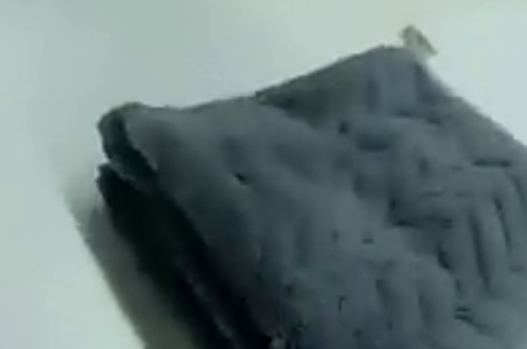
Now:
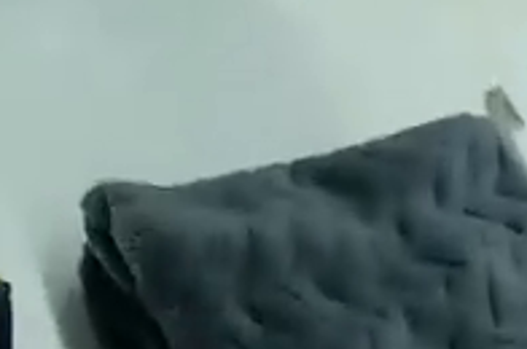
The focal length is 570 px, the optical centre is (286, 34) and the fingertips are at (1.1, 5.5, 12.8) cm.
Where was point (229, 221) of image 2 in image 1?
[215, 129]
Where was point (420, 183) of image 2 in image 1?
[355, 99]
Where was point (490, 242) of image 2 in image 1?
[415, 133]
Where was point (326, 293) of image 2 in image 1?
[295, 173]
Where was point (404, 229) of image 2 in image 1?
[345, 129]
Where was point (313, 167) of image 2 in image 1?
[272, 94]
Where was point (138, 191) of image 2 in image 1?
[144, 112]
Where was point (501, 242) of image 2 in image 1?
[423, 133]
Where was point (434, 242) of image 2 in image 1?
[367, 135]
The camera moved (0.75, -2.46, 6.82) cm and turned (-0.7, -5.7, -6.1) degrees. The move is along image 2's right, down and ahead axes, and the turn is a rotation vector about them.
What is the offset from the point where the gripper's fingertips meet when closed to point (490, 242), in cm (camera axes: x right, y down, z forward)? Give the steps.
Match in image 1: (415, 133)
Lens distortion: too large to triangulate
Depth by eye ≈ 19.1 cm
Right of the camera ≈ 7.5 cm
Down from the camera ≈ 7.7 cm
Offset = (right, down, depth) - fingertips = (7.5, 7.7, 19.1) - (1.1, 5.5, 12.8) = (6.4, 2.2, 6.3) cm
Between the fingers? no
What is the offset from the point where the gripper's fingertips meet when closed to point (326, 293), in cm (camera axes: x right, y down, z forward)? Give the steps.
Match in image 1: (295, 173)
Lens distortion: too large to triangulate
Depth by eye ≈ 16.0 cm
Right of the camera ≈ 1.2 cm
Down from the camera ≈ 7.9 cm
Offset = (right, down, depth) - fingertips = (1.2, 7.9, 16.0) - (1.1, 5.5, 12.8) = (0.1, 2.4, 3.2) cm
Between the fingers? no
